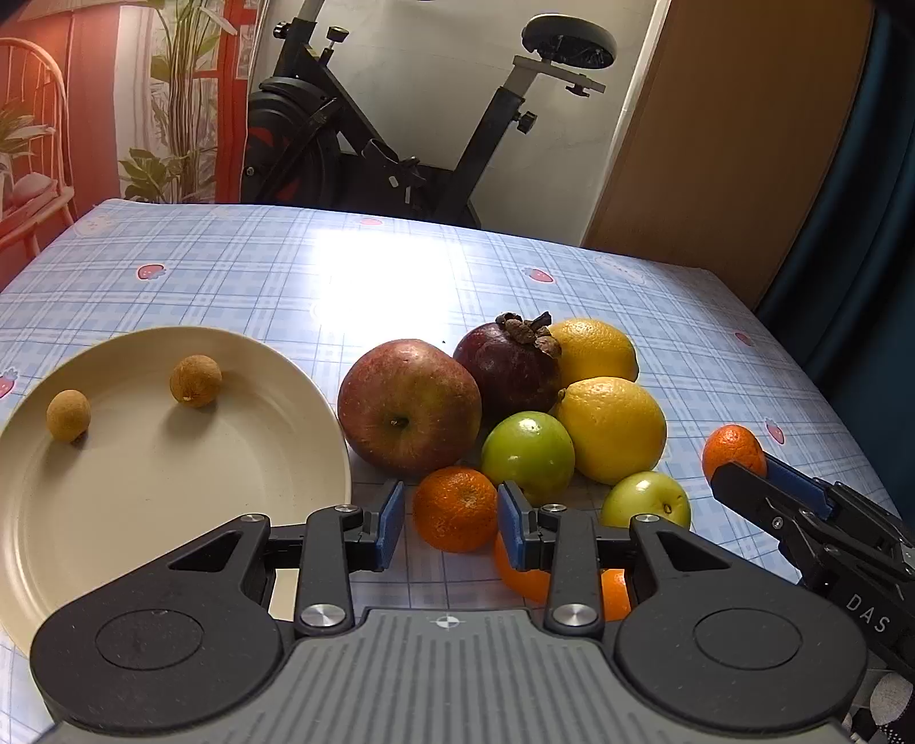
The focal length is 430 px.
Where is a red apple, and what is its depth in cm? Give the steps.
Pixel: (408, 406)
Endpoints: (353, 366), (465, 452)
Apparent span = √((465 - 353)² + (452 - 366)²) = 141 px
Real span ≈ 6.2 cm
Depth = focal length × real span / apparent span = 430 × 6.2 / 141 = 18.9 cm
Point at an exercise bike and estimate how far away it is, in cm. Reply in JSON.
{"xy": [297, 163], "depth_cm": 98.6}
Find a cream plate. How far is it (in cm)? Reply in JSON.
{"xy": [157, 474], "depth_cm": 16.8}
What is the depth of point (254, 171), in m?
1.009
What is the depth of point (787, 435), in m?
0.306
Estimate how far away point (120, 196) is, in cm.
61.4
